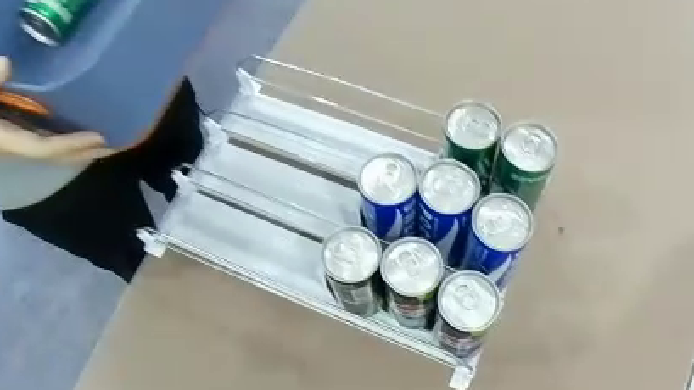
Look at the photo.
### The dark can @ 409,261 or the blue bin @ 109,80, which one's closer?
It's the blue bin.

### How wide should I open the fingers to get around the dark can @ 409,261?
About 4.7 cm, judging by the image.

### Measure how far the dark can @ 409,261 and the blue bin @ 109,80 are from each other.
Roughly 27.6 cm.

